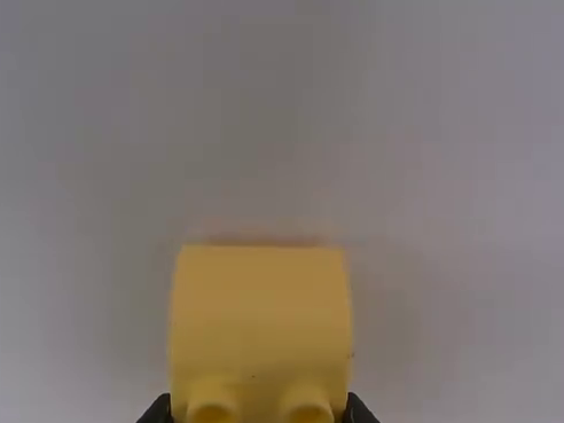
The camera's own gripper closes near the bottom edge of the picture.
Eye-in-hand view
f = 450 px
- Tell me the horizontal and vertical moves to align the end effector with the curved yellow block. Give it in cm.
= right 0.2 / up 2.3
